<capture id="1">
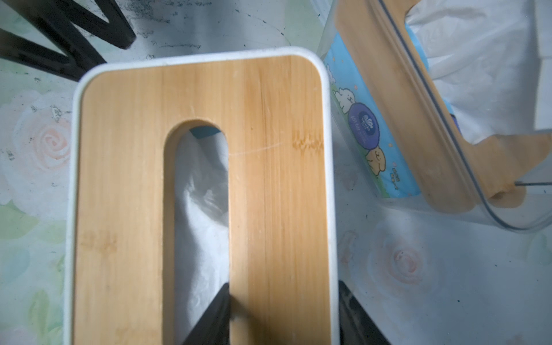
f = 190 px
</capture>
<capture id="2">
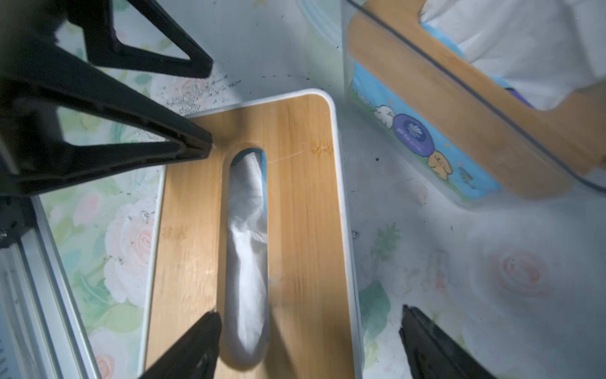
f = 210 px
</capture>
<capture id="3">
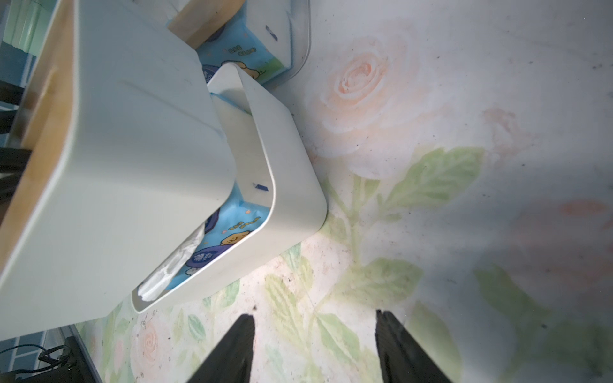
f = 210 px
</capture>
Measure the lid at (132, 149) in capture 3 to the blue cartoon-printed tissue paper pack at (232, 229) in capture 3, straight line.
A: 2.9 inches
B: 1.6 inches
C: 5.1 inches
A
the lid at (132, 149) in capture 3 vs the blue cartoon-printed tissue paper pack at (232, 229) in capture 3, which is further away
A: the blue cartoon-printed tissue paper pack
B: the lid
A
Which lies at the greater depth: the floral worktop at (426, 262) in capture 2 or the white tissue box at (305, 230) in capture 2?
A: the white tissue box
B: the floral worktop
B
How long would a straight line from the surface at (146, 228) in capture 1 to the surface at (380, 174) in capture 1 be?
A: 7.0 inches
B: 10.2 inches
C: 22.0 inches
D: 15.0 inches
A
